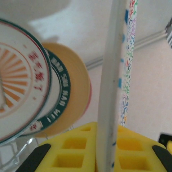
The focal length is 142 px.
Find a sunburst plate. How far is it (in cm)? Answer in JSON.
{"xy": [7, 83], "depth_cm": 19.6}
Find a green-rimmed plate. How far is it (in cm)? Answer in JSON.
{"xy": [57, 97], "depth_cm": 28.5}
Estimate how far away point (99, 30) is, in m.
0.551
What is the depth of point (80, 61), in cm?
28.7
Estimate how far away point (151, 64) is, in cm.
75.2
